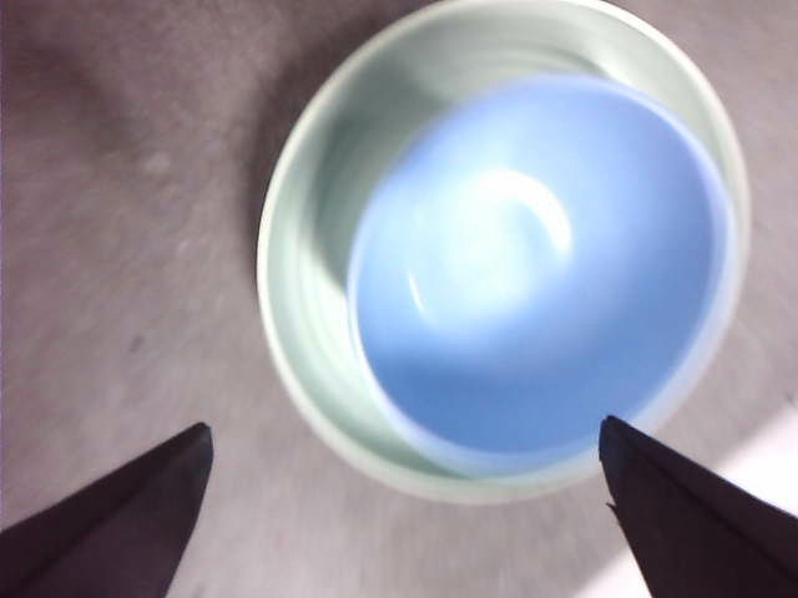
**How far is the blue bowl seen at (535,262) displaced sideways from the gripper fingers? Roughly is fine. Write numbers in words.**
Right five centimetres

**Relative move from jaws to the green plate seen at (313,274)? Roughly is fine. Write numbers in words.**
Left four centimetres, up zero centimetres and forward ten centimetres

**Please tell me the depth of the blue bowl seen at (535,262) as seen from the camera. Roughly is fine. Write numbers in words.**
Twenty-four centimetres

